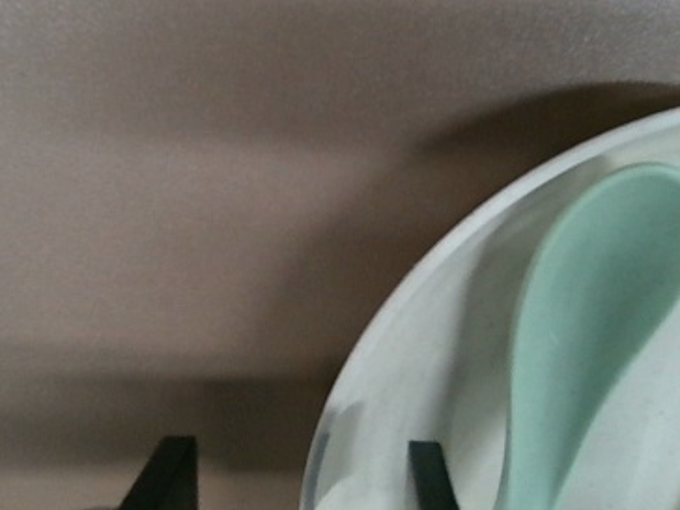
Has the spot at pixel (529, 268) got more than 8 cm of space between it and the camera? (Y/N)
Y
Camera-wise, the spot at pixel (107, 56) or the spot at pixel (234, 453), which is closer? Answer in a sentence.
Comparing how far the spot at pixel (107, 56) and the spot at pixel (234, 453) are from the camera, the nearer is the spot at pixel (107, 56).
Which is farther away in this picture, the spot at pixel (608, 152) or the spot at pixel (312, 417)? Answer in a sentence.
In terms of distance to the camera, between the spot at pixel (608, 152) and the spot at pixel (312, 417) the larger belongs to the spot at pixel (312, 417).
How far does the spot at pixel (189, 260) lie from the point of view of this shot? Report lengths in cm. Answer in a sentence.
The spot at pixel (189, 260) has a depth from the camera of 16.6 cm.
